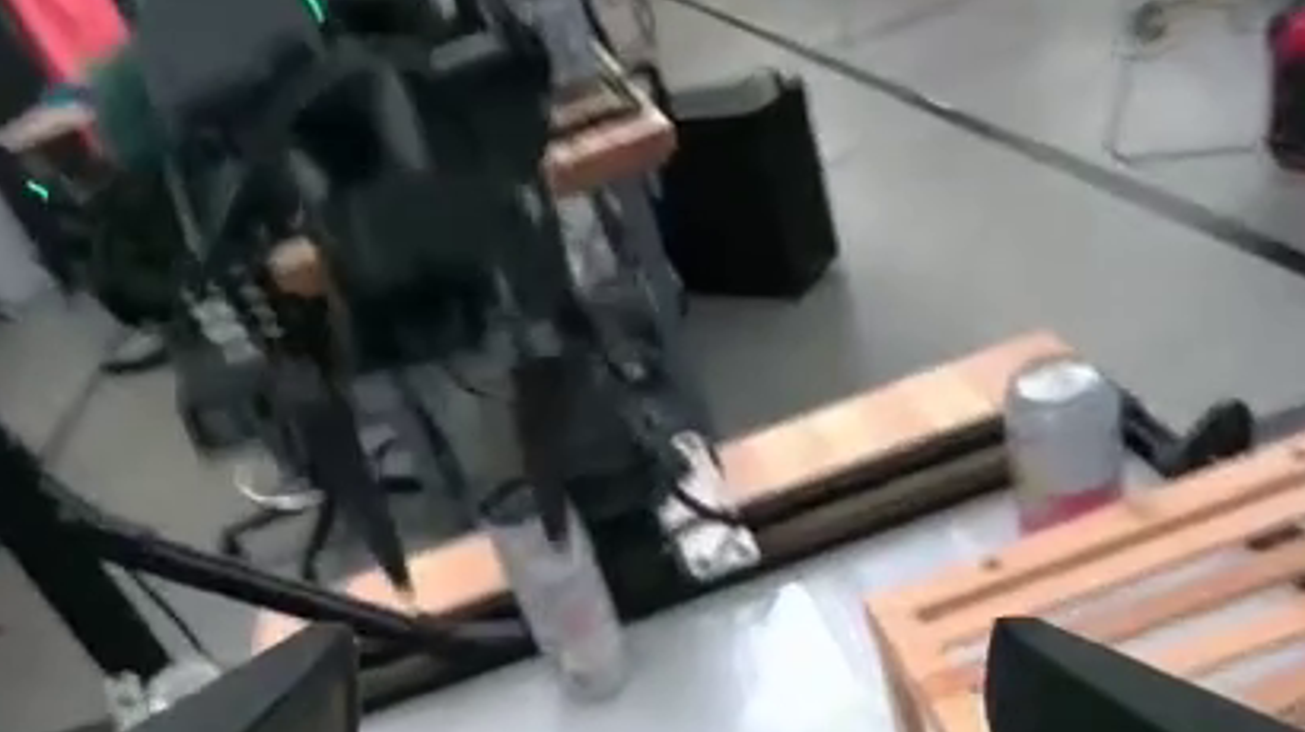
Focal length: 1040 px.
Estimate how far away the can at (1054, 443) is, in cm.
54.7
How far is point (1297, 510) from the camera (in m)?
0.436
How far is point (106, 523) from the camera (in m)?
0.715
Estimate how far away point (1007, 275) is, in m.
1.983
